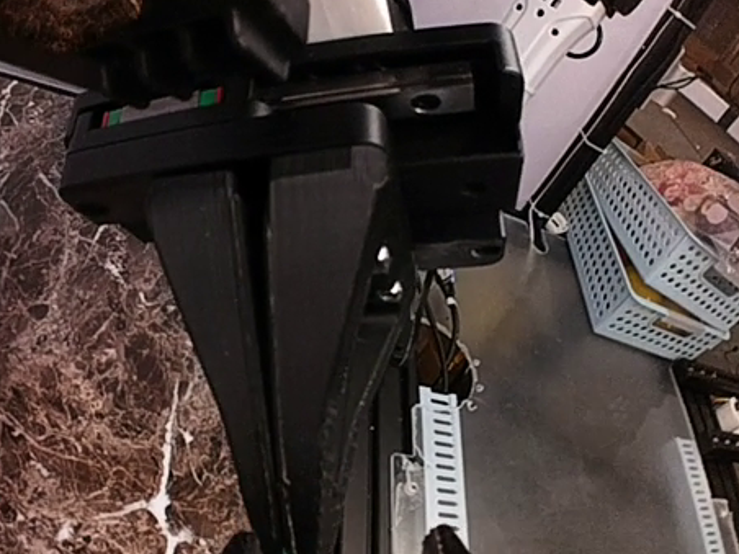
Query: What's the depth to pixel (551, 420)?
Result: 21.3 in
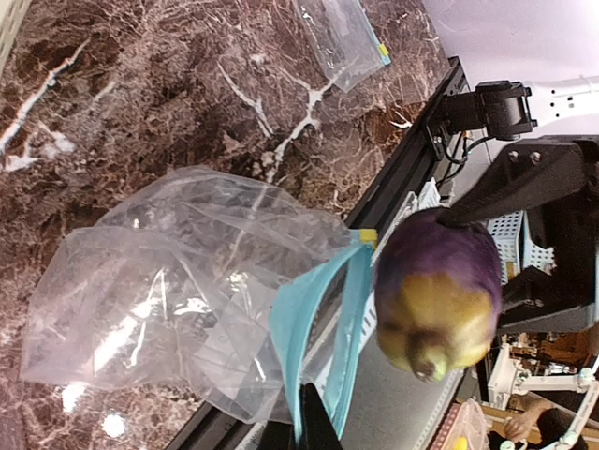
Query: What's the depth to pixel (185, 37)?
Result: 7.7 in
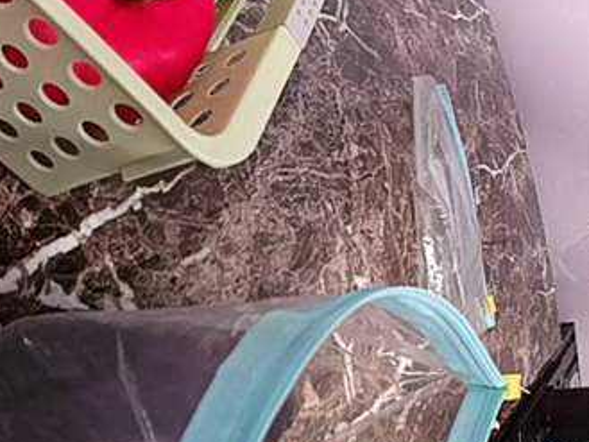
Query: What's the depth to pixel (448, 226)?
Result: 17.8 in
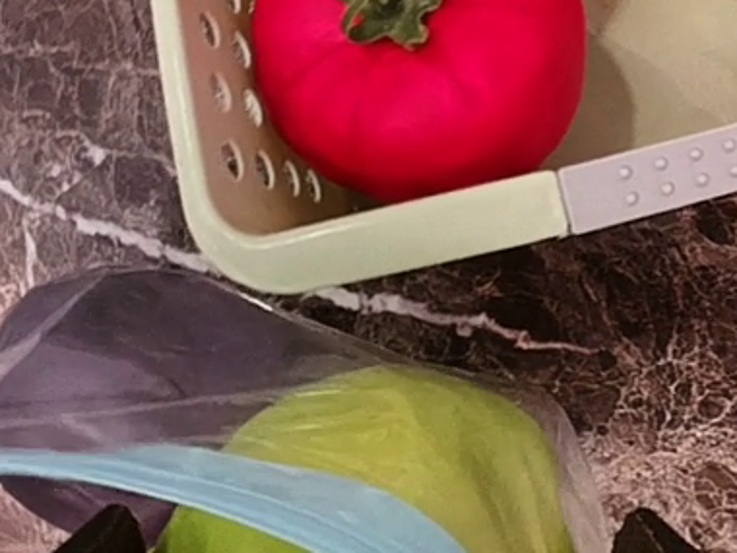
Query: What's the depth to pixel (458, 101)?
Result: 4.7 in
